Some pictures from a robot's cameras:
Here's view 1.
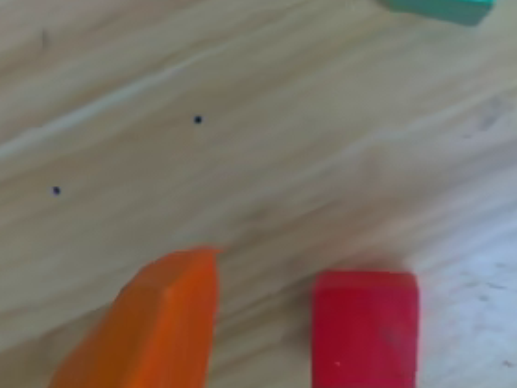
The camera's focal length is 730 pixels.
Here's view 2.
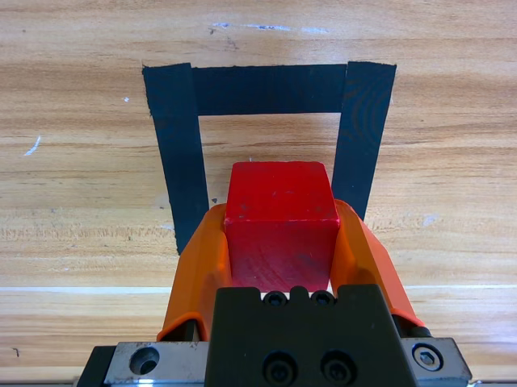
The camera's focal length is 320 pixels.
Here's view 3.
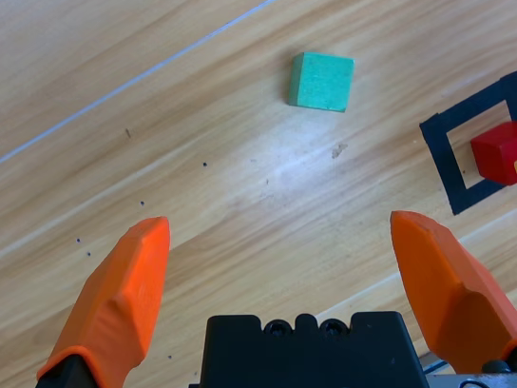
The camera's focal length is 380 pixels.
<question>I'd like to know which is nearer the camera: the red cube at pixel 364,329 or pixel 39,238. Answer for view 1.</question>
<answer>The red cube at pixel 364,329</answer>
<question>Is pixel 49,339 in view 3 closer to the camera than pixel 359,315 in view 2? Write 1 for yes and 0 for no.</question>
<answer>0</answer>
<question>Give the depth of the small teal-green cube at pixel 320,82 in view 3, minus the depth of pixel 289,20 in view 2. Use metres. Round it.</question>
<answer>0.17 m</answer>
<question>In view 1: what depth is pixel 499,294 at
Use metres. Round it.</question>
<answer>0.30 m</answer>
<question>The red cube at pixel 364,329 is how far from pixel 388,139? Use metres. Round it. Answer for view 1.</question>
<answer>0.08 m</answer>
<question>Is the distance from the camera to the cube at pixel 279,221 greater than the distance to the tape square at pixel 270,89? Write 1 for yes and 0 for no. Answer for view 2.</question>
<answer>0</answer>
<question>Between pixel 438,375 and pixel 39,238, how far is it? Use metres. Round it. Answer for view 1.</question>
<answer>0.18 m</answer>
